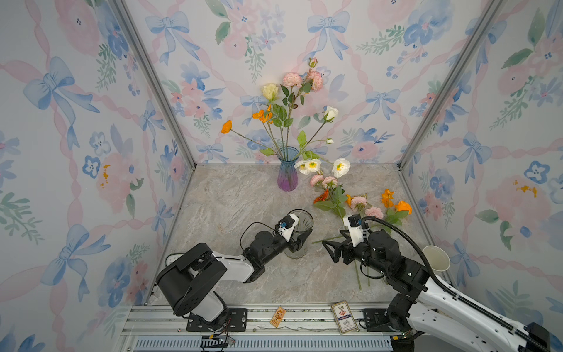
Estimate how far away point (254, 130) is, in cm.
108.8
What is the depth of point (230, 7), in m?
0.73
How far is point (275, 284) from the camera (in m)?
0.84
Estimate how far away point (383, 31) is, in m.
0.78
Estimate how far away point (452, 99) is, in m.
0.90
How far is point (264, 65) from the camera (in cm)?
87.1
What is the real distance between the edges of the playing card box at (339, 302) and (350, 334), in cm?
9.8
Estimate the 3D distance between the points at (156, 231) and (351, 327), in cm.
84.3
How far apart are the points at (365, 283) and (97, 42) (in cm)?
118.0
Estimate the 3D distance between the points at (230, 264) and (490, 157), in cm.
89.6
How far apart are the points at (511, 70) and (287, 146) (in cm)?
77.4
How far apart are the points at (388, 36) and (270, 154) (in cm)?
61.9
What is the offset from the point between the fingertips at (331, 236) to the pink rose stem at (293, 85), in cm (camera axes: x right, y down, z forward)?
-12.8, -56.7, 9.8
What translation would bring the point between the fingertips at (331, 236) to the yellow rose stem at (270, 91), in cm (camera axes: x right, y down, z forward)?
-21.9, -55.8, 13.6
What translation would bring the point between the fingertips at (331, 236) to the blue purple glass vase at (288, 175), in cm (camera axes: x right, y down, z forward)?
-14.7, -22.8, 29.5
